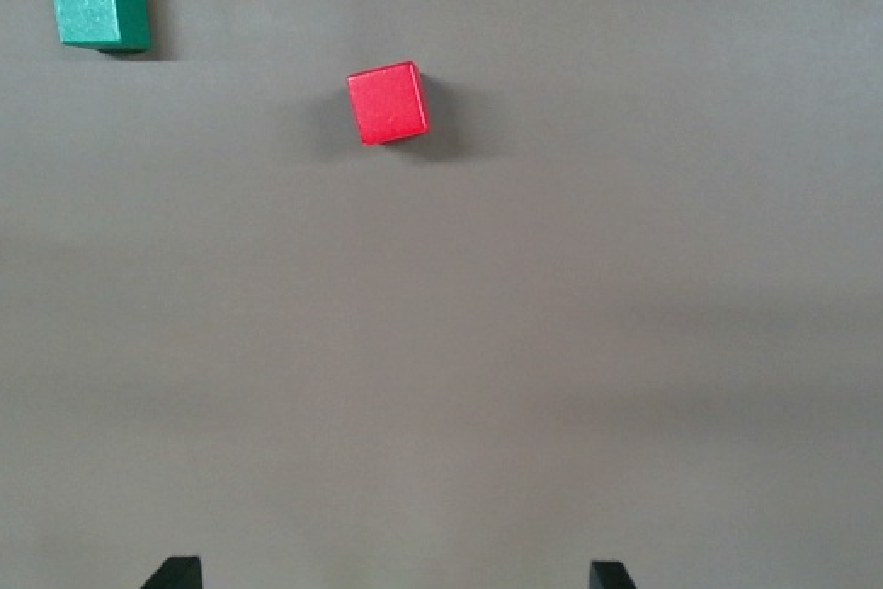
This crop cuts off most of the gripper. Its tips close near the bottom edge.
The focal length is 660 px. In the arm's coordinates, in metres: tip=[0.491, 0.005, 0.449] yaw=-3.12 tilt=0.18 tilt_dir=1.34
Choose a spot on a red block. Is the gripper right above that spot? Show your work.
Red block: pixel (387, 96)
Where the gripper would land: (451, 263)
Error right in the image: about -0.044 m
Error up in the image: about 0.140 m
Image right, in the arm's axes = (cos(yaw), sin(yaw)) = (cos(-3.12), sin(-3.12)) = (-1.000, -0.022)
Image up, in the arm's axes = (-sin(yaw), cos(yaw)) = (0.022, -1.000)
Move = error right * image right + error up * image up = -0.044 * (-1.000, -0.022) + 0.140 * (0.022, -1.000) = (0.047, -0.139) m
Goal = tip + move = (0.491, 0.005) + (0.047, -0.139) = (0.538, -0.134) m
Length of the move = sqrt(0.047^2 + (-0.139)^2) = 0.147 m
Lined up (within 0.02 m)? 0.147 >= 0.02, so no
